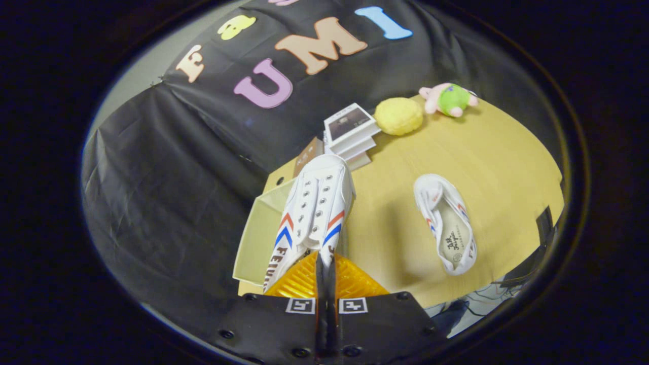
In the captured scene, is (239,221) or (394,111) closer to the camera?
(394,111)

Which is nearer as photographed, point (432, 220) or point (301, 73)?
point (432, 220)

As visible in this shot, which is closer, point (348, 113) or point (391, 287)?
point (391, 287)

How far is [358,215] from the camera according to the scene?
1.353 feet

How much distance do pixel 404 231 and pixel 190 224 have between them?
0.899 metres

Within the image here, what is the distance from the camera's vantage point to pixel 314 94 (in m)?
0.768

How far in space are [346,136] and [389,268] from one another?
1.366 feet

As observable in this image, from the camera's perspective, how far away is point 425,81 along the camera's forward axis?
0.583 m

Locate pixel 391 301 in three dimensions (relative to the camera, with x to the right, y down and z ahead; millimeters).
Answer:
(31, 64, 60)

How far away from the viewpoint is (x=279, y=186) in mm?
412

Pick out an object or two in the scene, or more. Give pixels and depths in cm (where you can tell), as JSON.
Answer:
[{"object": "tan table", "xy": [497, 167]}, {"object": "open storage box", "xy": [256, 238], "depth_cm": 40.1}, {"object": "white canvas shoe", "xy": [317, 203], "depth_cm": 15.9}, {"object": "yellow round plush", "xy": [399, 116], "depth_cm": 43.3}]

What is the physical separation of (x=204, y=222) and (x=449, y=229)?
969 mm

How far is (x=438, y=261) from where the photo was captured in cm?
22.4

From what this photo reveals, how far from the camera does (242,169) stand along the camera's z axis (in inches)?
40.16

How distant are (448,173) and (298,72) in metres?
0.864

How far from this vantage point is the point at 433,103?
1.307 ft

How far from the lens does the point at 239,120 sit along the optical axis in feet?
2.908

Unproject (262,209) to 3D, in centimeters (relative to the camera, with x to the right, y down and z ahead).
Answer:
(-19.5, 6.8, 45.8)
